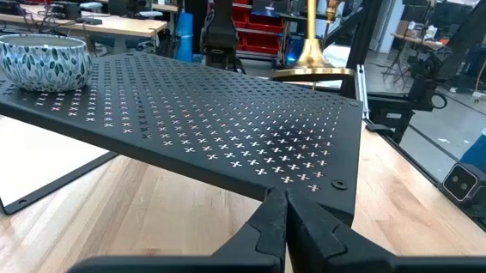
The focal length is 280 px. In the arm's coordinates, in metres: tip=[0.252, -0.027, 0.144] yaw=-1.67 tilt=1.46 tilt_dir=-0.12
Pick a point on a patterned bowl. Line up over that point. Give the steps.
Patterned bowl: at (43, 60)
Where the gripper would land: below the picture
Gap right in the picture ≈ -0.178 m
Gap up in the picture ≈ 0.127 m
Picture right, in the arm's axes = (cos(yaw), sin(yaw)) = (cos(-1.67), sin(-1.67)) = (-0.099, -0.995)
Picture up, in the arm's axes = (-sin(yaw), cos(yaw)) = (0.995, -0.099)
Move = gap right · picture right + gap up · picture up = -0.178 · (-0.099, -0.995) + 0.127 · (0.995, -0.099) = (0.144, 0.165) m
Target = tip + move = (0.252, -0.027) + (0.144, 0.165) = (0.396, 0.138) m
Length of the move = √(0.144² + 0.165²) = 0.219 m
Lined up before the move (within 0.02 m)? 0.219 ≥ 0.02, so no
